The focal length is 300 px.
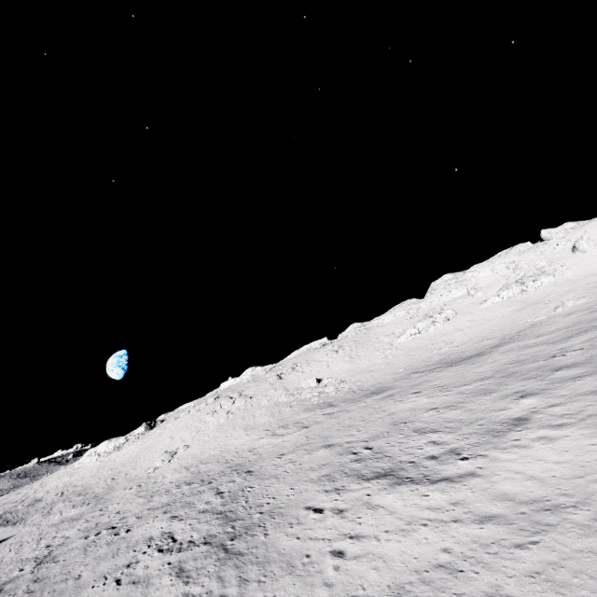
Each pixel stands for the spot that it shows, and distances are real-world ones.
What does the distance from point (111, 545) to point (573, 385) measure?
97.4ft

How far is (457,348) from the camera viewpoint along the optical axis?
41562mm

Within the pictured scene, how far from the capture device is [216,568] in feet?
43.2

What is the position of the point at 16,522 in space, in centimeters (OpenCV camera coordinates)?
(-3128, 2487, 3309)

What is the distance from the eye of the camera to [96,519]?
26656mm

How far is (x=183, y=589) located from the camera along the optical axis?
12523 mm

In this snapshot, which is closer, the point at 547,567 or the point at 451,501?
the point at 547,567

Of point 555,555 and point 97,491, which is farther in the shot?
point 97,491

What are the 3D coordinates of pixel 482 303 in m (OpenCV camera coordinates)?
(32.52, 0.91, 52.69)

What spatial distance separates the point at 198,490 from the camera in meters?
23.7

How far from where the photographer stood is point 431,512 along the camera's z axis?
12.2 metres

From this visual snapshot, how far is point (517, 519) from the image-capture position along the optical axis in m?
10.4

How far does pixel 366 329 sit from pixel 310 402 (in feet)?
98.8

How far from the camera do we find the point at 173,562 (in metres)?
14.6

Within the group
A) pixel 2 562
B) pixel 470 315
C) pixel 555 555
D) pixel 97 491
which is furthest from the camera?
pixel 470 315

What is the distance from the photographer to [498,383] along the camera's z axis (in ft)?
71.5

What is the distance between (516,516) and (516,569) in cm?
237

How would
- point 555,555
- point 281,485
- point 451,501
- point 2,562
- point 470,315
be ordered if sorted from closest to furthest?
point 555,555
point 451,501
point 281,485
point 2,562
point 470,315

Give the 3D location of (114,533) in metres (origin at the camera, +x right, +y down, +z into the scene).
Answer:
(-13.01, 16.57, 21.08)

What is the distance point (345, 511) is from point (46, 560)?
22.3 m

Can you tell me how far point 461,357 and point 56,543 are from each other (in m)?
42.9

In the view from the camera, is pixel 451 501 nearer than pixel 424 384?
Yes

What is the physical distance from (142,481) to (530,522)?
37.1 m
